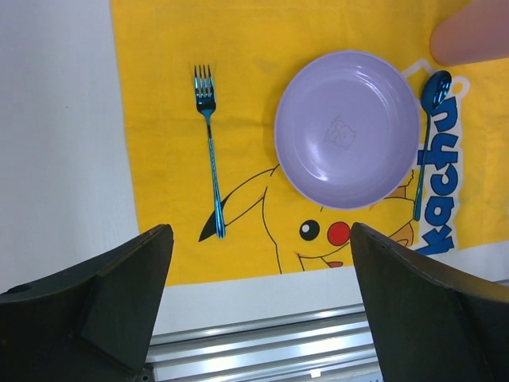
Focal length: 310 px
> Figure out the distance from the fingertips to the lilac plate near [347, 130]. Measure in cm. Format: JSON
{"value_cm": 31}
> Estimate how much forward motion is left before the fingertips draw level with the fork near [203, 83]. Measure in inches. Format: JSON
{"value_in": 10}
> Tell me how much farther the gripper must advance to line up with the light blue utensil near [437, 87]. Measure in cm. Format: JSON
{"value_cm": 29}
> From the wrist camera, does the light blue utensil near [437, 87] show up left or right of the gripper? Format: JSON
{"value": "right"}
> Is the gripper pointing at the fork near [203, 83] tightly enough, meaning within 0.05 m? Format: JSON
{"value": false}
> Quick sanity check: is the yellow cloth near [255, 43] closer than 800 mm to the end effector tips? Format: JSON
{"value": true}
